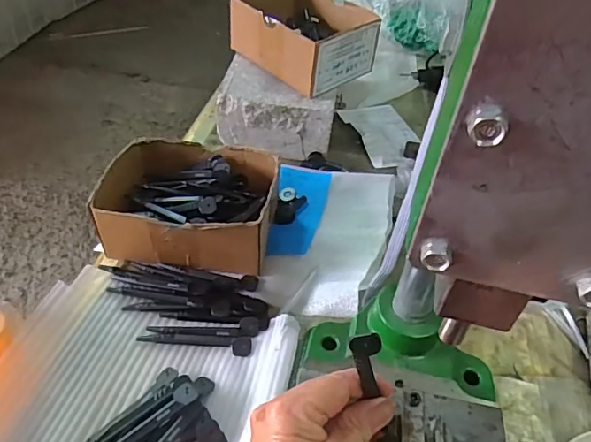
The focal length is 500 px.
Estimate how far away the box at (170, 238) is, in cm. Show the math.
Opposite edges: (88, 206), (275, 206)
Physical size ~ 19.1 cm
Size in pixels = 275 - 88 = 187 px
Depth = focal length * physical size / size in pixels = 500 * 19.1 / 187 = 51.1 cm
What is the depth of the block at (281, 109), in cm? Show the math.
Opposite edges: (217, 96), (332, 123)
Physical size ~ 15.2 cm
Size in pixels = sqrt((332 - 217)**2 + (123 - 96)**2) = 118 px
Depth = focal length * physical size / size in pixels = 500 * 15.2 / 118 = 64.4 cm
